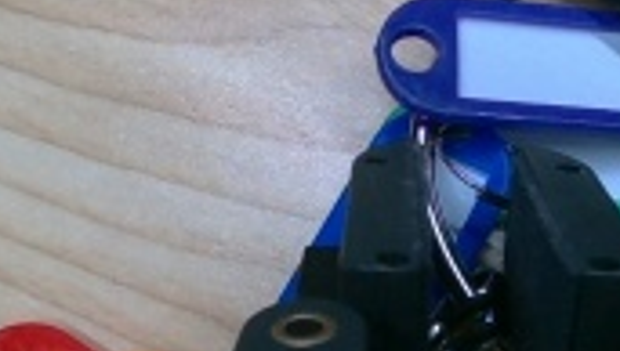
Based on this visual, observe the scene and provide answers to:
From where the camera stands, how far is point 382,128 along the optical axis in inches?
4.78

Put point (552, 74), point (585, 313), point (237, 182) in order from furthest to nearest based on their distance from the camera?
point (237, 182) > point (552, 74) > point (585, 313)

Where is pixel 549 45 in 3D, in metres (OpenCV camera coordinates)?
(0.035, -0.019, 0.111)

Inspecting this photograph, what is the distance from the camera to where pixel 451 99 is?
0.10 meters

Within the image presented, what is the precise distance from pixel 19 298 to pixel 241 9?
0.06 meters

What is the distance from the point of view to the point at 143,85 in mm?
135

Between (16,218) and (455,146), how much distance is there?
2.70 inches

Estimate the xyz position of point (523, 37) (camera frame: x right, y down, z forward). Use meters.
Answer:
(0.030, -0.019, 0.109)

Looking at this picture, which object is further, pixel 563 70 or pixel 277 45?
pixel 277 45

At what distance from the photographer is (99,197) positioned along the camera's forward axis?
127 millimetres

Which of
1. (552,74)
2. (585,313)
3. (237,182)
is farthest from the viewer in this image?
(237,182)

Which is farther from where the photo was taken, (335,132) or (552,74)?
(335,132)

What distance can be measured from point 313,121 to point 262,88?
0.036 feet

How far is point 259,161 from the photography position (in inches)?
4.96

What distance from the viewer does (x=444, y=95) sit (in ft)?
0.34

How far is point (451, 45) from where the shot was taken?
0.11m

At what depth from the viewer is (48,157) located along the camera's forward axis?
0.13 meters

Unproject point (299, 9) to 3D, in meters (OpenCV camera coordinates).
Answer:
(-0.001, -0.029, 0.139)

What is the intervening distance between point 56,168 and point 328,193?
4.4cm

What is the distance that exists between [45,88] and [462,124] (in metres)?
0.07

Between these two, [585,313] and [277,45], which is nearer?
[585,313]

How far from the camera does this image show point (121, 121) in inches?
5.22
